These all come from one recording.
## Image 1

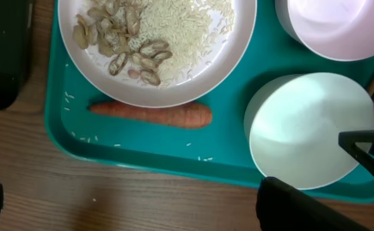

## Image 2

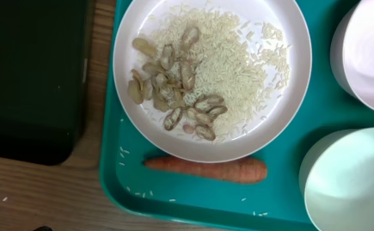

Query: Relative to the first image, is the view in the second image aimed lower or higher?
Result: Higher.
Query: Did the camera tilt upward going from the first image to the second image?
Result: Yes.
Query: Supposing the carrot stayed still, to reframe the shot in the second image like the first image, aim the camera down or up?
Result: Down.
